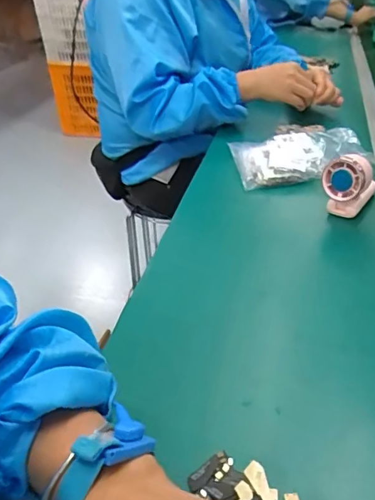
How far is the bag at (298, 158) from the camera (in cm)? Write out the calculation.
Endpoints: (236, 168), (361, 144)
Real span: about 21.2 cm
Span in the image = sqrt((361 - 236)^2 + (168 - 144)^2) = 127 px
Focal length: about 470 px
Distance = focal length * real span / span in the image = 470 * 21.2 / 127 = 78.5 cm
